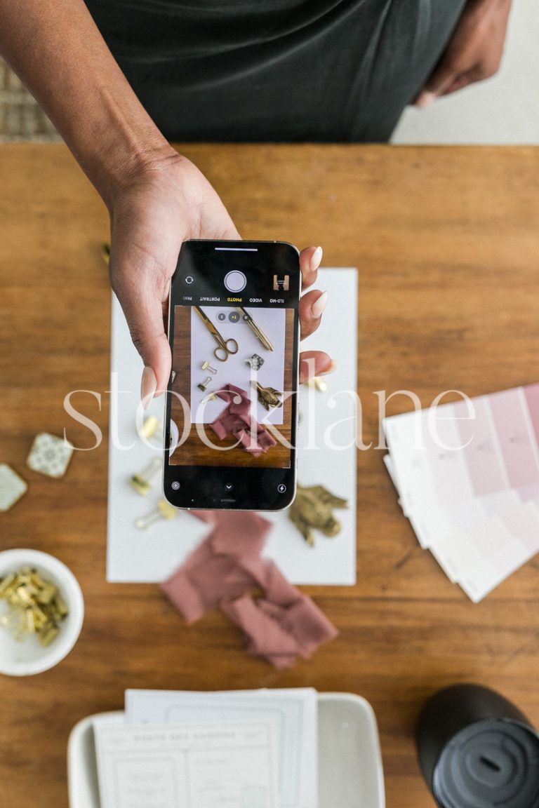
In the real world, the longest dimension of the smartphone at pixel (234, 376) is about 0.16m.
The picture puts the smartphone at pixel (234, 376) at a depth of 0.60m.
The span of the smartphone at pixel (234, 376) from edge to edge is 0.08m.
